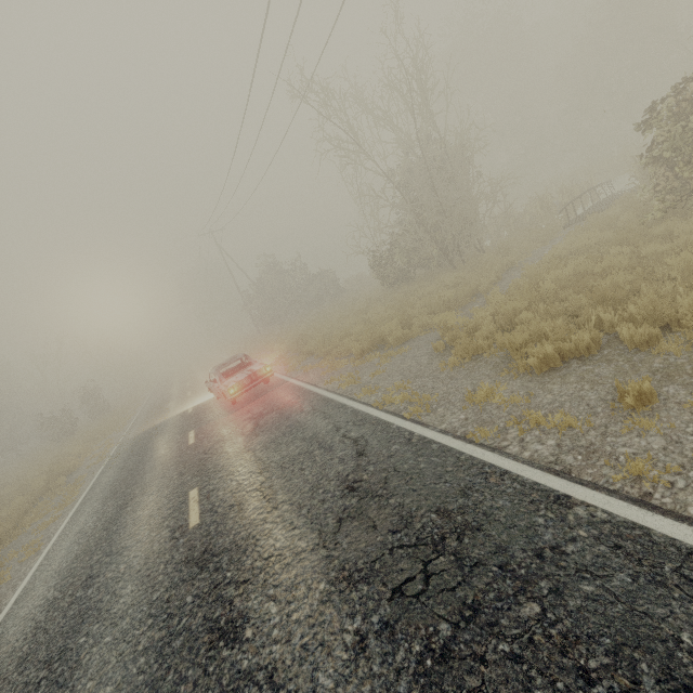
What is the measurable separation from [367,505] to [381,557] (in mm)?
840

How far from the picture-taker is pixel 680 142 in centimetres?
837

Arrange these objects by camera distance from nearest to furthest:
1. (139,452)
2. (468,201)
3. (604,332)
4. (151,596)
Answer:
(151,596)
(604,332)
(139,452)
(468,201)

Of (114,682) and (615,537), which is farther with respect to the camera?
(114,682)

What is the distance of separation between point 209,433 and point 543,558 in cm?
948

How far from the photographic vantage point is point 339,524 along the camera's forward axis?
13.7 feet

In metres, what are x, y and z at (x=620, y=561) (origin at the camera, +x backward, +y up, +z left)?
(-2.54, -1.58, -2.01)

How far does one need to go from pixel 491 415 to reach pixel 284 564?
11.5 feet

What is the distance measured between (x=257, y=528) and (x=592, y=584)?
390 cm

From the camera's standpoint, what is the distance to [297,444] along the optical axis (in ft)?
22.6

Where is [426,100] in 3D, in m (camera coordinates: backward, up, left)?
(-16.42, 11.67, -3.77)

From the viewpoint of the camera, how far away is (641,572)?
2.42m

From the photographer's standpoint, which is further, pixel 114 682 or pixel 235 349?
pixel 235 349

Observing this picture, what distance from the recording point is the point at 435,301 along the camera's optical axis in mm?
13320

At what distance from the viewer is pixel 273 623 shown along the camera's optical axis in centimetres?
330

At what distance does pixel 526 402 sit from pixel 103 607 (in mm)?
6642

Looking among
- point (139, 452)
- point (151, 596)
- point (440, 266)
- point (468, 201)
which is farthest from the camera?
point (440, 266)

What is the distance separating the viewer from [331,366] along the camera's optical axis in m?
11.8

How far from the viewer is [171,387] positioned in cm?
2819

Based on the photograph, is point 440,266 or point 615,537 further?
point 440,266

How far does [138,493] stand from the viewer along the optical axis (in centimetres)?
844
